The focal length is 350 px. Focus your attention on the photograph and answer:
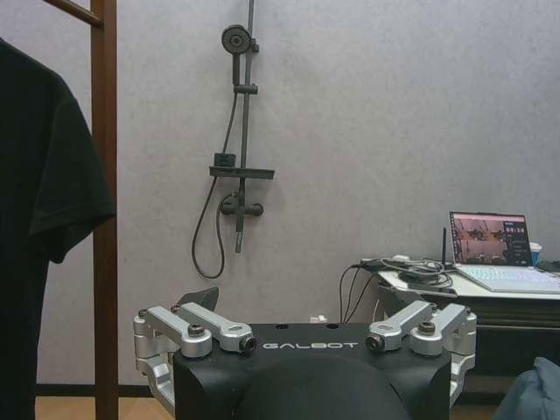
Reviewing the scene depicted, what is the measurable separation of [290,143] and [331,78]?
0.34m

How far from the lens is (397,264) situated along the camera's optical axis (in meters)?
1.40

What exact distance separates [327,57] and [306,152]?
0.44 metres

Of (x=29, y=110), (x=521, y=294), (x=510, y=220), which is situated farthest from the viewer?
(x=510, y=220)

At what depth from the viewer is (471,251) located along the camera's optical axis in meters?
1.42

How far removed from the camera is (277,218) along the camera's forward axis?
1607 millimetres

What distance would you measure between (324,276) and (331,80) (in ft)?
2.99

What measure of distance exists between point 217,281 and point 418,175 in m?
1.07

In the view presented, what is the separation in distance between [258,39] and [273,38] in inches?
2.61

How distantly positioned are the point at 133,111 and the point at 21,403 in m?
1.33

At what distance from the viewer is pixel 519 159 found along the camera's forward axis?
5.345 ft

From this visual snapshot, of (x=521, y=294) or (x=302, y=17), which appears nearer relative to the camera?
(x=521, y=294)

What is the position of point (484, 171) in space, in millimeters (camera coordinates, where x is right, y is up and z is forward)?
(968, 200, 1628)

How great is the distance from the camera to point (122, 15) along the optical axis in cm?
145.1

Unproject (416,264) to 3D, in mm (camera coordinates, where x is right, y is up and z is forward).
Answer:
(572, -215, 1455)

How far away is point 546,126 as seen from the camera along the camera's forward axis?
1619 millimetres

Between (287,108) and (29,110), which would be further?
(287,108)

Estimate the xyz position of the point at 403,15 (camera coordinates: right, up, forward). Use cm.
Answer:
(55.4, 89.6, 154.1)

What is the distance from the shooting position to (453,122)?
1.60 meters

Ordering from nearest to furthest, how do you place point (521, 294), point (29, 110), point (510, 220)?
point (29, 110), point (521, 294), point (510, 220)

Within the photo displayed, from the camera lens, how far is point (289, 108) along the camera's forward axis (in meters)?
1.56

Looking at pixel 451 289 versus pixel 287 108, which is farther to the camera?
pixel 287 108

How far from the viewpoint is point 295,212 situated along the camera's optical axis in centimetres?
160.8
